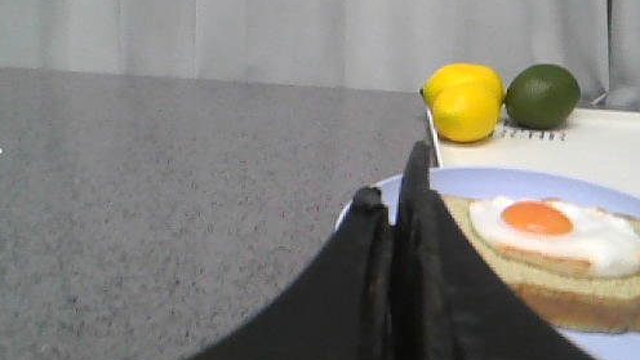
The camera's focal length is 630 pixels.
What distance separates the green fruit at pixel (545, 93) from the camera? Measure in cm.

Looks like 64.8 cm.

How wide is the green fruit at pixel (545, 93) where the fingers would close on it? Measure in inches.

2.6 in

